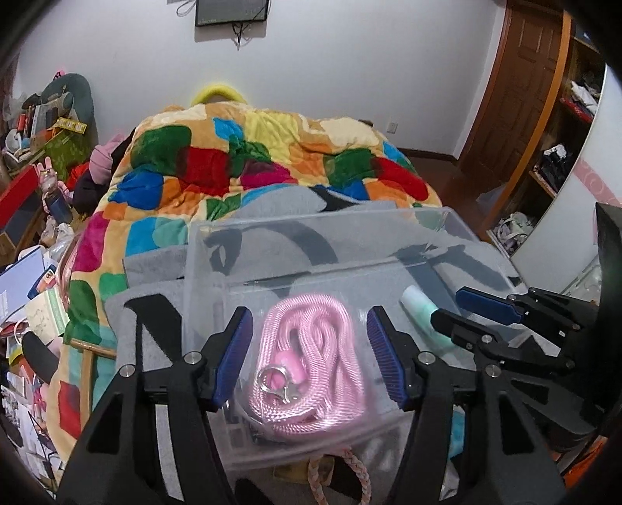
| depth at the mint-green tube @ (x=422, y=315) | 0.20 metres |
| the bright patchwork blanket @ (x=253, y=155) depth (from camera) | 0.61 metres |
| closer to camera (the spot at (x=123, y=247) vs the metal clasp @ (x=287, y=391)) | The metal clasp @ (x=287, y=391) |
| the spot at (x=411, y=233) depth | 0.23 metres |
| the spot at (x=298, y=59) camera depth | 1.12 metres |
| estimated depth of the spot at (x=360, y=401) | 0.13 metres |
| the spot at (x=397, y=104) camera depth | 1.51 metres |
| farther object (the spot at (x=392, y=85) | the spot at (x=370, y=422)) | The spot at (x=392, y=85) |
